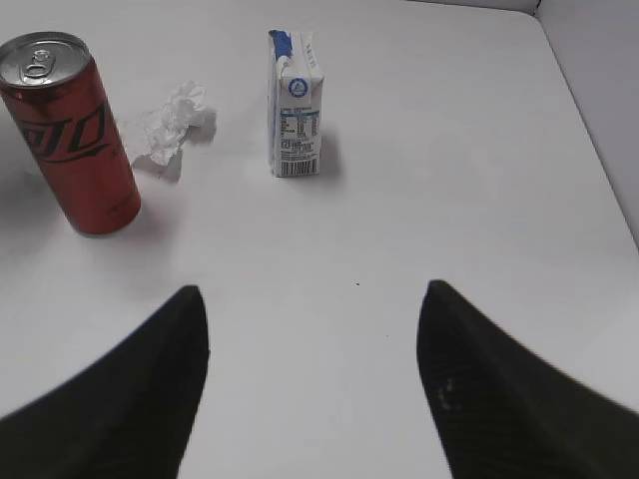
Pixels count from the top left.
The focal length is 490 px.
At what distance from the camera does the milk appear?
352 mm
At what distance from the camera does the can located at [52, 90] appear?
274 mm
Based on the wrist camera, what up or down move of the end effector aligns it with the can located at [52, 90]?
Up 26 mm
how much do i slide the jaws over and up or down so they're lined up on the milk
Left 10 mm, then up 20 mm
